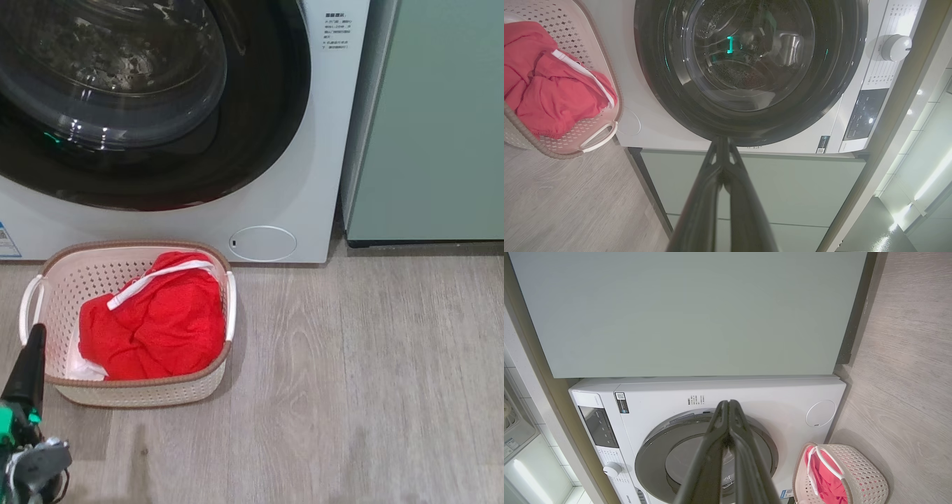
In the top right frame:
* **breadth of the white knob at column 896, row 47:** 6 centimetres.
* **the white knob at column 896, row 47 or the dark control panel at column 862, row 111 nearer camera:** The white knob.
